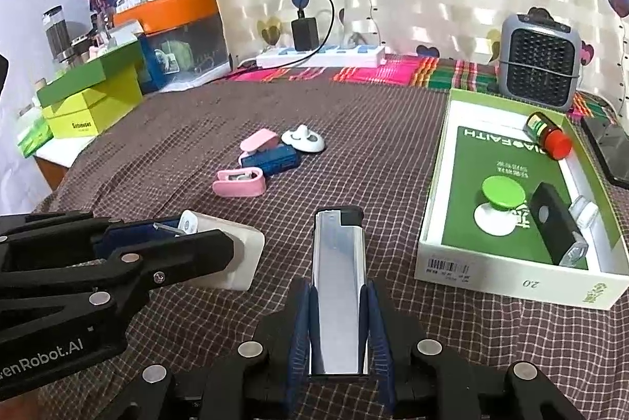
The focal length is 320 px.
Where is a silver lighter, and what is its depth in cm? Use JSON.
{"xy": [338, 328], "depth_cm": 10.0}
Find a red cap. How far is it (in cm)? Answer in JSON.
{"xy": [556, 144], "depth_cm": 25.8}
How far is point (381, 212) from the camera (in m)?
0.24
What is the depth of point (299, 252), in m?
0.22
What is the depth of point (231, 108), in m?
0.43
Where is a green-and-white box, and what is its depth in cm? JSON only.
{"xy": [484, 141], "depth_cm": 29.8}
